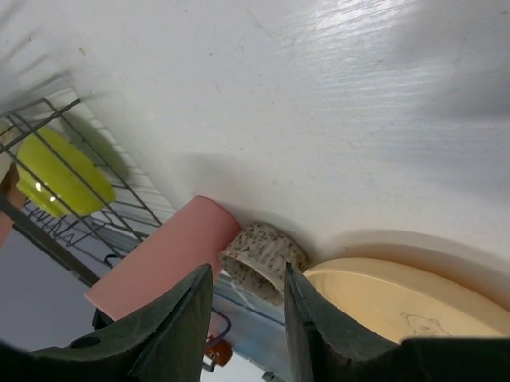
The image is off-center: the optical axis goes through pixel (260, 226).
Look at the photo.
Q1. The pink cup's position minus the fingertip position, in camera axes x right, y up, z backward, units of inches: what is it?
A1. (-1.8, 0.6, -6.9)

